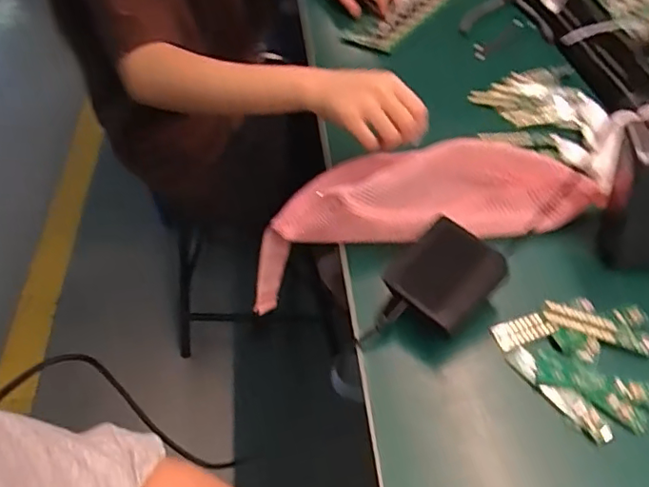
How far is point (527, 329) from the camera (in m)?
0.462
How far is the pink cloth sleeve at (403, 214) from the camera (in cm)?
56.6
